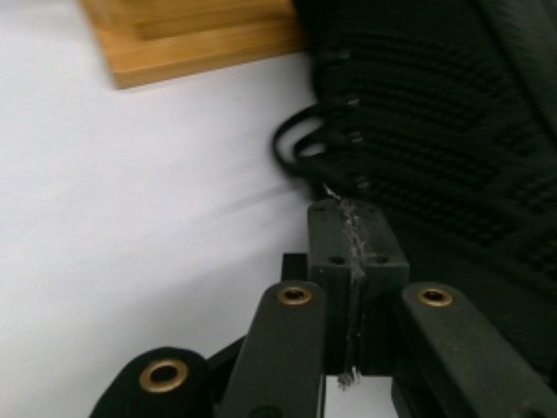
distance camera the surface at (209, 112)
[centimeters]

roughly 20.7 cm

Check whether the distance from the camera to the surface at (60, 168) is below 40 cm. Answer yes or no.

yes

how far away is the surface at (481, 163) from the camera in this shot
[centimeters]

roughly 12.2 cm

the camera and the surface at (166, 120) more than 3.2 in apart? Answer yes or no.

yes

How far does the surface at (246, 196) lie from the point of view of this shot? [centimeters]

roughly 18.1 cm

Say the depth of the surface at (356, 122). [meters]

roughly 0.143 m

